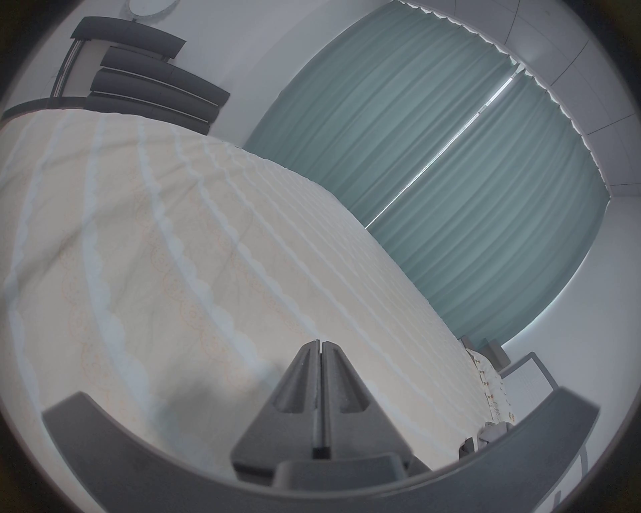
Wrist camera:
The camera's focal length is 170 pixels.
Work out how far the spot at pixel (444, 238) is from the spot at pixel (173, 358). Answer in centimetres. 148.3
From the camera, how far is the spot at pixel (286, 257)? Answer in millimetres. 250
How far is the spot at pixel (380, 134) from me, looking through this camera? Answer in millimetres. 1163
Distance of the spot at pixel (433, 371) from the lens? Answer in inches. 12.9
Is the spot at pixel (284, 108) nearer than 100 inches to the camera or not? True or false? true
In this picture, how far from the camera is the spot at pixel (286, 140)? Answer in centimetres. 148.2
